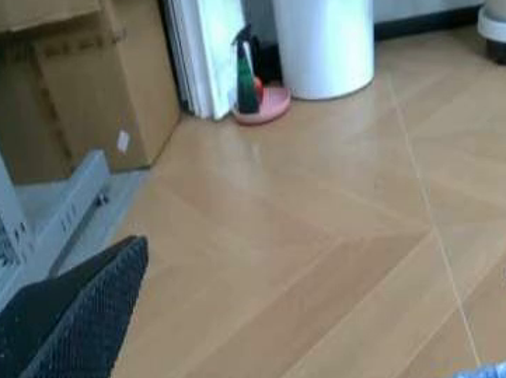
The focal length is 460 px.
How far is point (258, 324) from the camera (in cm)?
86.4
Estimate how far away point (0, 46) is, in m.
1.304
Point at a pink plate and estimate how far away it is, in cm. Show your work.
Pixel: (275, 104)
Opposite edges: (242, 123), (288, 90)
Size in pixels = sqrt((288 - 242)^2 + (123 - 90)^2) = 57 px
Actual size: about 21.4 cm
Depth = focal length * actual size / size in pixels = 460 * 21.4 / 57 = 172.7 cm
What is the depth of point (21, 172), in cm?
148.4
